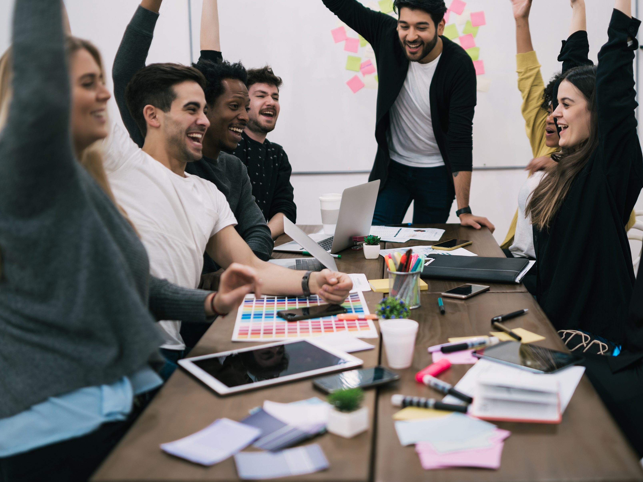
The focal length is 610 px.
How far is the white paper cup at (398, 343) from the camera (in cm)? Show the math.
Edge pixels: (398, 318), (398, 368)
True size across the line of sight: about 9.6 cm
Size in pixels = 368 - 318 = 50 px
Distance = focal length * true size / size in pixels = 610 * 9.6 / 50 = 117.1 cm
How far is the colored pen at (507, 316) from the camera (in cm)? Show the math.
Edge pixels: (490, 321), (527, 311)
True size across the line of sight: about 9.3 cm
Size in pixels = sqrt((527 - 490)^2 + (321 - 311)^2) = 38 px
Distance = focal length * true size / size in pixels = 610 * 9.3 / 38 = 149.3 cm
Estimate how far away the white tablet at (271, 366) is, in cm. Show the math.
Edge pixels: (179, 363), (361, 360)
True size across the line of sight: about 35.7 cm
Size in pixels = sqrt((361 - 179)^2 + (363 - 360)^2) = 182 px
Distance = focal length * true size / size in pixels = 610 * 35.7 / 182 = 119.7 cm
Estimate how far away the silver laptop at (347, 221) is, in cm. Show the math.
Edge pixels: (294, 251), (379, 180)
True size across the line of sight: about 40.8 cm
Size in pixels = sqrt((379 - 294)^2 + (251 - 180)^2) = 111 px
Distance = focal length * true size / size in pixels = 610 * 40.8 / 111 = 224.2 cm
